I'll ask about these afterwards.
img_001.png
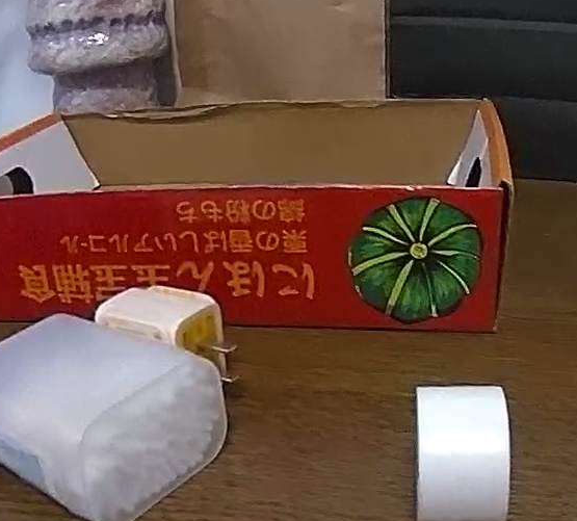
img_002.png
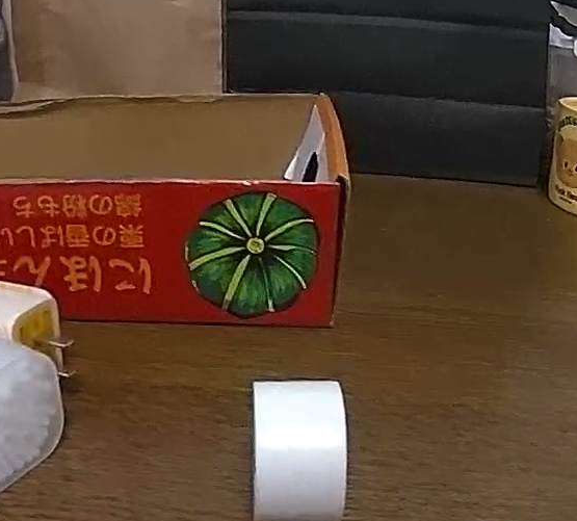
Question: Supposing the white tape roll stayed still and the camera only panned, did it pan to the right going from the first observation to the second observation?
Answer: yes

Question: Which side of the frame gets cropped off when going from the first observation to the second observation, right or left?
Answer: left

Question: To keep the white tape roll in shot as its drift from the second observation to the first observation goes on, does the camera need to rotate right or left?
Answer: right

